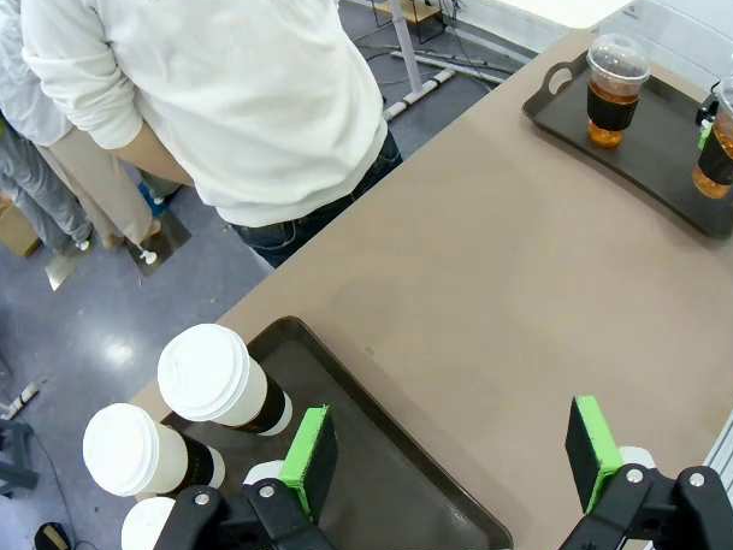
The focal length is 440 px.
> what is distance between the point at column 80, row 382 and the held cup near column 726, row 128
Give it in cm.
224.4 cm.
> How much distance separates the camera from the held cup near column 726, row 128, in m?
0.342 m.
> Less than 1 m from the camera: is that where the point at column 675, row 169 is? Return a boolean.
True
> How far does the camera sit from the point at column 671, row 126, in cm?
59.7 cm.
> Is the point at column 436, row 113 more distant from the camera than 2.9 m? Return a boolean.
False
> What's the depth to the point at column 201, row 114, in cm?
50.2 cm.
